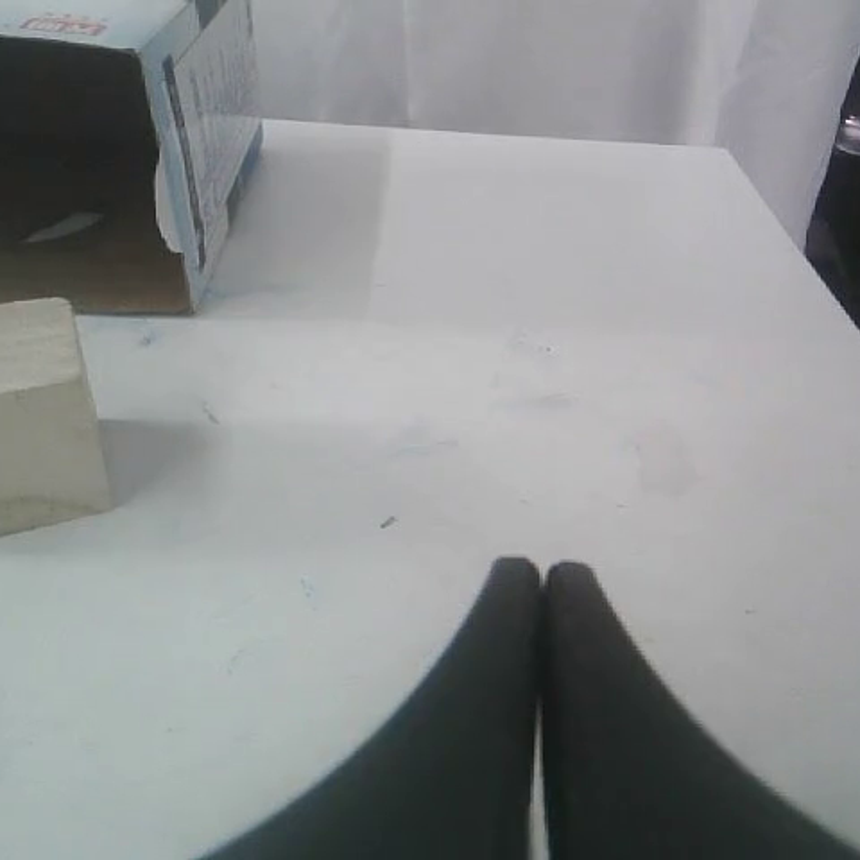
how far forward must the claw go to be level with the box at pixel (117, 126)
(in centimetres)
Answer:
30.6 centimetres.
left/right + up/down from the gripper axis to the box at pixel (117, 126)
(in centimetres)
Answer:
Left 18.2 centimetres / up 4.5 centimetres.
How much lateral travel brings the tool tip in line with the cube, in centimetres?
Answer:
Left 17.6 centimetres.
